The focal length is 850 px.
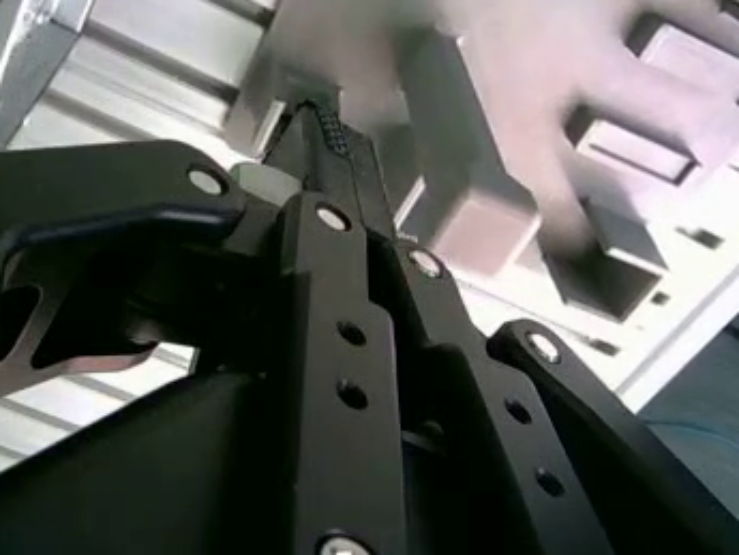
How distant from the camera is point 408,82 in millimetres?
364

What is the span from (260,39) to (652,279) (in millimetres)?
205

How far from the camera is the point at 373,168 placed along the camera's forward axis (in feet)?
0.528

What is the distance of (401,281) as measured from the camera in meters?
0.124

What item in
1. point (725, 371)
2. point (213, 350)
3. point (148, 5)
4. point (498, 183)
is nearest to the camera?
point (213, 350)

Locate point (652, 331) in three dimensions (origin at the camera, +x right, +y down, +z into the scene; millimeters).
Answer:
(149, 27, 476)

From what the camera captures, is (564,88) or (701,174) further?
(701,174)

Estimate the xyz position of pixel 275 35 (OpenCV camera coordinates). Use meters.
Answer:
(-0.040, -0.104, 0.358)

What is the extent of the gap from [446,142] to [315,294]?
19.7 cm

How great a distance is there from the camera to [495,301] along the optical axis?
0.457 meters

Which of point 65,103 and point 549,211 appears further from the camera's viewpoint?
point 549,211

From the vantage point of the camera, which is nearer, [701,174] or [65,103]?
[65,103]

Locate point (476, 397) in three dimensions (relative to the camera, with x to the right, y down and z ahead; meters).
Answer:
(0.012, 0.014, 0.101)

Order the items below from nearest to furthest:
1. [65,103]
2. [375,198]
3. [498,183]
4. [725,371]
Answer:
[375,198] → [498,183] → [65,103] → [725,371]

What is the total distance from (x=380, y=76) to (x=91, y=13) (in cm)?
13.0

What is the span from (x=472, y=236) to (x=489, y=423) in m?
0.164

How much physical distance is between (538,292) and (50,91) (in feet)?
0.867

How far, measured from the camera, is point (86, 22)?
35.3cm

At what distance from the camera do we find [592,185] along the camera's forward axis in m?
0.412

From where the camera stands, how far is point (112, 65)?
366 mm

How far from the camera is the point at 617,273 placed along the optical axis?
16.58 inches

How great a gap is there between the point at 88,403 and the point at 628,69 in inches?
13.19

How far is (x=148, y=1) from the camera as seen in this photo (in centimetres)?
35.0
